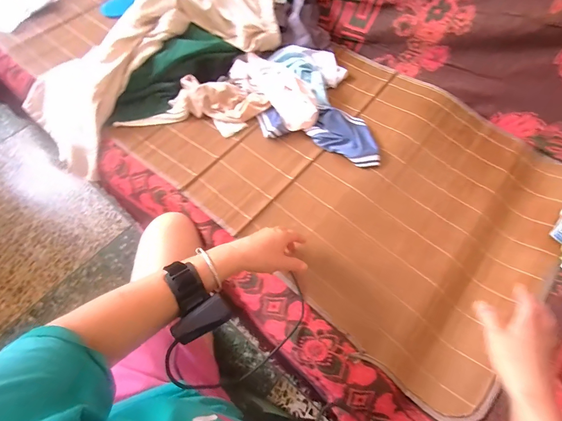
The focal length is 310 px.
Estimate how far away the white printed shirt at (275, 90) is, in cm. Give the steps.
Edge pixels: (236, 59), (314, 124)
Physical size ≈ 23.9 cm
Apparent size = sqrt((314 - 236)^2 + (124 - 59)^2) = 102 px
Depth = focal length * physical size / apparent size = 310 * 23.9 / 102 = 72.6 cm
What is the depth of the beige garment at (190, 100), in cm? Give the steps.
Edge pixels: (113, 124), (270, 104)
Physical size ≈ 36.8 cm
Apparent size = sqrt((270 - 113)^2 + (124 - 104)^2) = 158 px
Depth = focal length * physical size / apparent size = 310 * 36.8 / 158 = 72.2 cm
